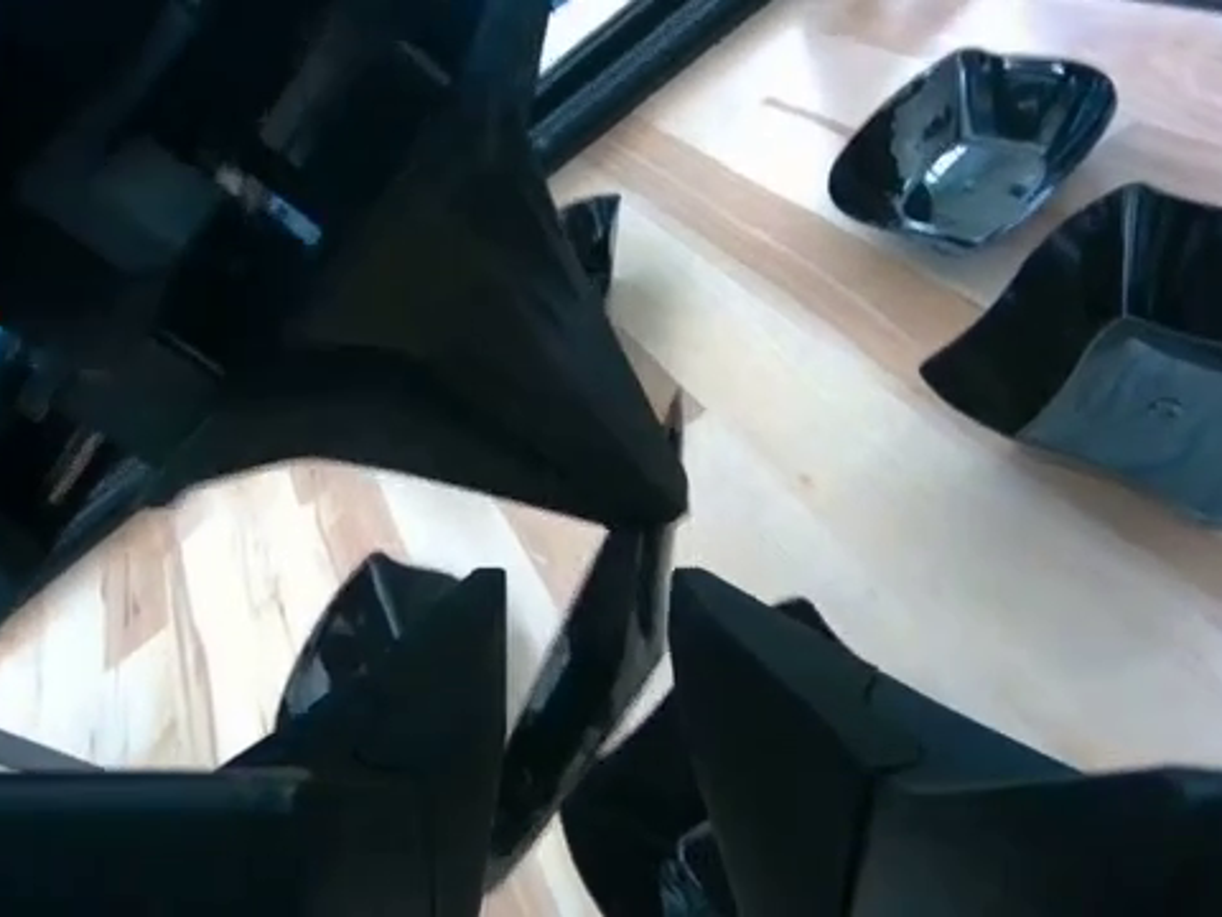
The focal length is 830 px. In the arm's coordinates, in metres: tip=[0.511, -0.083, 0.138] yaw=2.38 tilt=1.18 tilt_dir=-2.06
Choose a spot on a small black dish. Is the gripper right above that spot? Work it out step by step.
Small black dish: at (978, 138)
Going straight down, the gripper lands at: (891, 883)
Error right in the image ≈ 0.107 m
Error up in the image ≈ 0.227 m
Image right, in the arm's axes = (cos(yaw), sin(yaw)) = (cos(2.38), sin(2.38)) = (-0.724, 0.690)
Image up, in the arm's axes = (-sin(yaw), cos(yaw)) = (-0.690, -0.724)
Move = error right × image right + error up × image up = 0.107 × (-0.724, 0.690) + 0.227 × (-0.690, -0.724) = (-0.234, -0.091) m
New position = tip + move = (0.511, -0.083) + (-0.234, -0.091) = (0.277, -0.174) m
Distance to move = √((-0.234)² + (-0.091)²) = 0.251 m
Lined up (within 0.02 m)? 0.251 ≥ 0.02, so no
